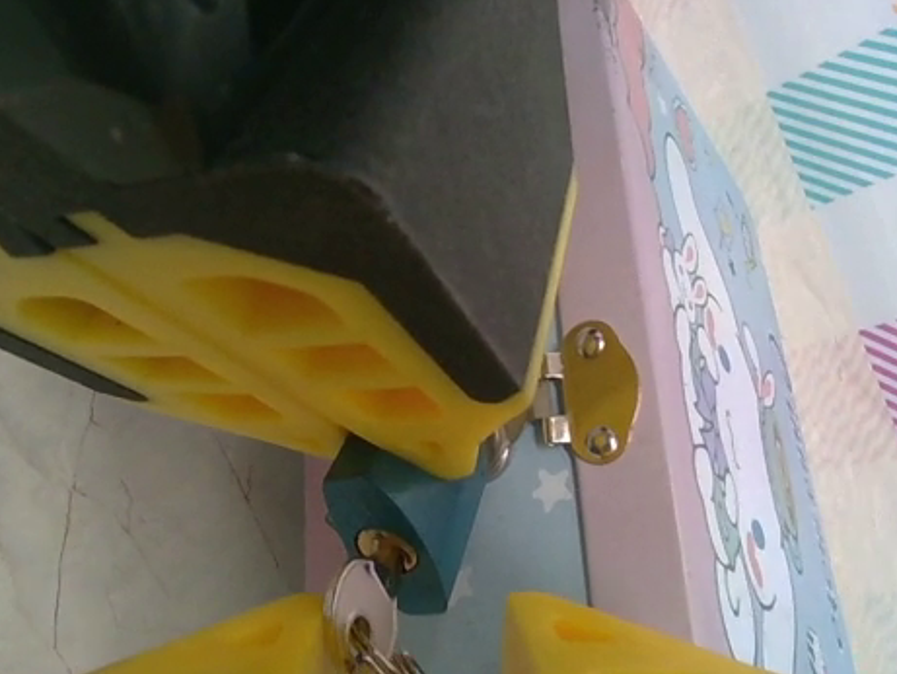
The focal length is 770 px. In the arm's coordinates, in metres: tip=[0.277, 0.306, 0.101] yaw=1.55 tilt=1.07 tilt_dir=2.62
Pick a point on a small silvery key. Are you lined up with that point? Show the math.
Small silvery key: pixel (360, 602)
Spot straight below the gripper: (414, 634)
Error right in the image ≈ -0.010 m
Error up in the image ≈ 0.003 m
Image right, in the arm's axes = (cos(yaw), sin(yaw)) = (cos(1.55), sin(1.55)) = (0.021, 1.000)
Image up, in the arm's axes = (-sin(yaw), cos(yaw)) = (-1.000, 0.021)
Move = error right * image right + error up * image up = -0.010 * (0.021, 1.000) + 0.003 * (-1.000, 0.021) = (-0.003, -0.010) m
Goal = tip + move = (0.277, 0.306) + (-0.003, -0.010) = (0.274, 0.296) m
Distance to move = sqrt((-0.003)^2 + (-0.010)^2) = 0.010 m
Lined up (within 0.02 m)? 0.010 < 0.02, so yes
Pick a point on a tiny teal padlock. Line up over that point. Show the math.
Tiny teal padlock: pixel (413, 519)
Spot straight below the gripper: (414, 634)
Error right in the image ≈ -0.005 m
Error up in the image ≈ 0.013 m
Image right, in the arm's axes = (cos(yaw), sin(yaw)) = (cos(1.55), sin(1.55)) = (0.021, 1.000)
Image up, in the arm's axes = (-sin(yaw), cos(yaw)) = (-1.000, 0.021)
Move = error right * image right + error up * image up = -0.005 * (0.021, 1.000) + 0.013 * (-1.000, 0.021) = (-0.013, -0.005) m
Goal = tip + move = (0.277, 0.306) + (-0.013, -0.005) = (0.264, 0.301) m
Distance to move = sqrt((-0.013)^2 + (-0.005)^2) = 0.014 m
Lined up before the move (within 0.02 m)? 0.014 < 0.02, so yes
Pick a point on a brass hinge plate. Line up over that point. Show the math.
Brass hinge plate: pixel (594, 390)
Spot straight below the gripper: (414, 634)
Error right in the image ≈ 0.034 m
Error up in the image ≈ 0.039 m
Image right, in the arm's axes = (cos(yaw), sin(yaw)) = (cos(1.55), sin(1.55)) = (0.021, 1.000)
Image up, in the arm's axes = (-sin(yaw), cos(yaw)) = (-1.000, 0.021)
Move = error right * image right + error up * image up = 0.034 * (0.021, 1.000) + 0.039 * (-1.000, 0.021) = (-0.038, 0.035) m
Goal = tip + move = (0.277, 0.306) + (-0.038, 0.035) = (0.239, 0.341) m
Distance to move = sqrt((-0.038)^2 + 0.035^2) = 0.052 m
Lined up before the move (within 0.02 m)? 0.052 >= 0.02, so no
